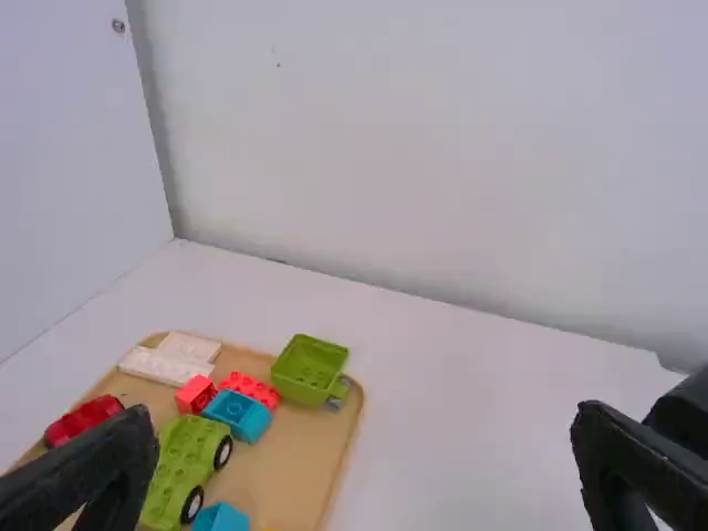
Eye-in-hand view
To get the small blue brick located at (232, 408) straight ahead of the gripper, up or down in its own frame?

down

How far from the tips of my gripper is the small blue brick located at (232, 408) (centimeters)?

around 35.4 centimeters

